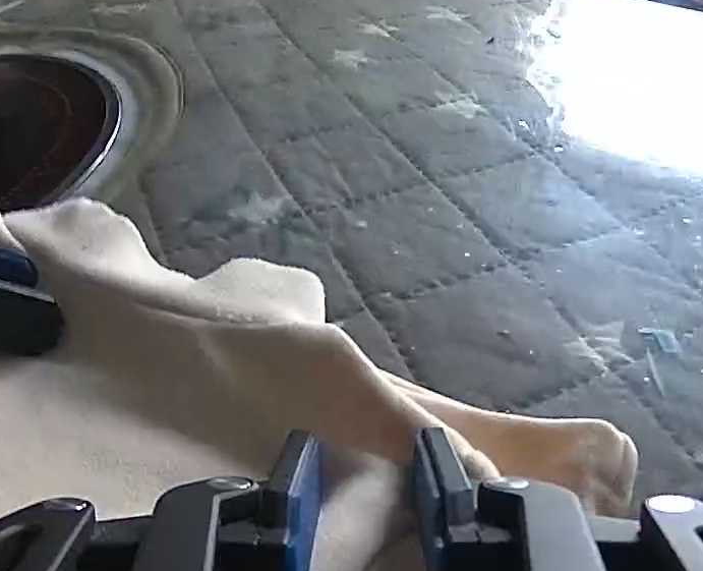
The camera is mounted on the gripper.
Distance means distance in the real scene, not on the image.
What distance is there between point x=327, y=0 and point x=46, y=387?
~13.7 in.
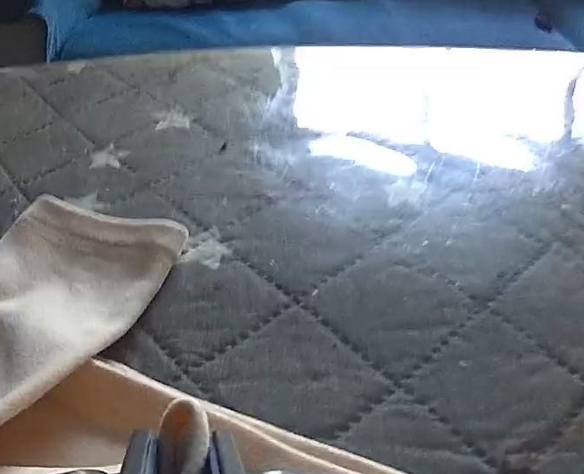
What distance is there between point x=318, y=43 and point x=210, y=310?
~45.3 in.
